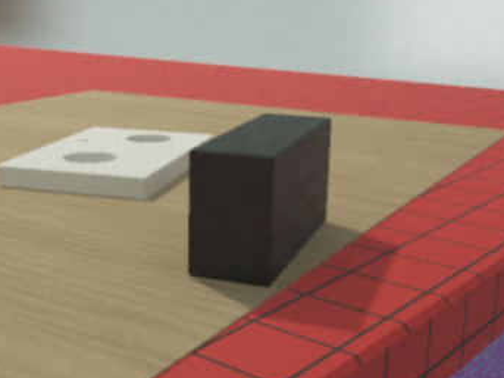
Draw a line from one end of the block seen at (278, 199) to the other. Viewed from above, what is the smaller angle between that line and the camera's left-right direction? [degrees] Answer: 73 deg
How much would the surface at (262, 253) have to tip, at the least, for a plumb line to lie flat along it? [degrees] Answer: 0 deg
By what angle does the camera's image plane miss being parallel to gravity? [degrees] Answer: 14 deg
